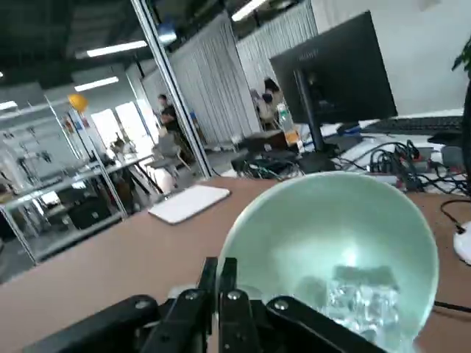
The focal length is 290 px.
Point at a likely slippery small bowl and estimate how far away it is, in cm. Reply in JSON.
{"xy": [316, 224], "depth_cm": 18.2}
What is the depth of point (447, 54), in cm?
243.0
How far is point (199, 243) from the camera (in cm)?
71.6
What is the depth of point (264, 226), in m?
0.17
